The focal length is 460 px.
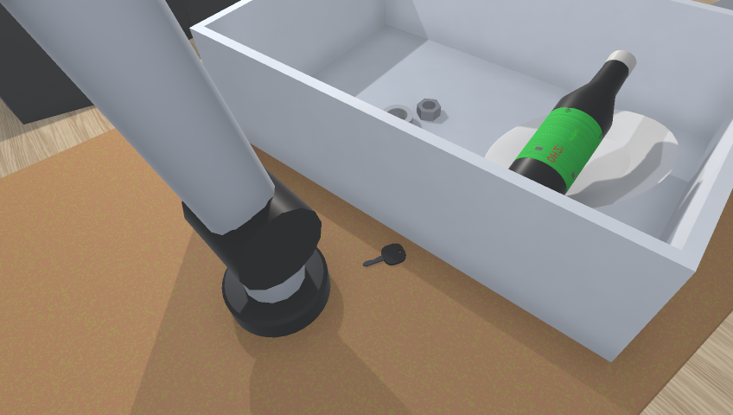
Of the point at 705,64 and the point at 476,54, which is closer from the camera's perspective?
the point at 705,64

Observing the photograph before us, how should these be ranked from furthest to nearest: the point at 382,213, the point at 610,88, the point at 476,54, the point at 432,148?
the point at 476,54, the point at 382,213, the point at 610,88, the point at 432,148

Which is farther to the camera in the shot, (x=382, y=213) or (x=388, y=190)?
(x=382, y=213)

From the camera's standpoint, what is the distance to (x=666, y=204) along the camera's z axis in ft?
1.881

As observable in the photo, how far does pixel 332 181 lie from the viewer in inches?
23.68

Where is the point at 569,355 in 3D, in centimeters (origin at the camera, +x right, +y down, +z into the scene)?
(20.5, 15.0, 46.3)

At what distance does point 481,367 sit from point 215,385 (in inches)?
10.60

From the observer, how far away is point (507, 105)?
0.714 meters

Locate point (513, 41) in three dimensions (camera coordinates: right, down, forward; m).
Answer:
(0.237, -0.267, 0.738)

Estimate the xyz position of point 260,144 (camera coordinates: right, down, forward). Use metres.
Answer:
(-0.156, -0.092, 0.676)

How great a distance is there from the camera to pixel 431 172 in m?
0.451

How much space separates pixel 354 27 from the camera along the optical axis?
2.705ft

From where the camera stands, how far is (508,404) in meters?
0.436

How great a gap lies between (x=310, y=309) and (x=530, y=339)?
0.756 ft

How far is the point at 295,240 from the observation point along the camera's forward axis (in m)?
0.409

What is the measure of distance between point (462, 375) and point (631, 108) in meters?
0.490

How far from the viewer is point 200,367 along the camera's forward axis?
0.477m

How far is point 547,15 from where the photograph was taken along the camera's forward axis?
2.220 ft

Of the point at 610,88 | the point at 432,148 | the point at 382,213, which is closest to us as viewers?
the point at 432,148

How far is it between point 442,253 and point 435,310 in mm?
69

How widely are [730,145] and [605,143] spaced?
14.7 centimetres

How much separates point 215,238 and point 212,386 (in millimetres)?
174

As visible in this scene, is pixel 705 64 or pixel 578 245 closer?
pixel 578 245
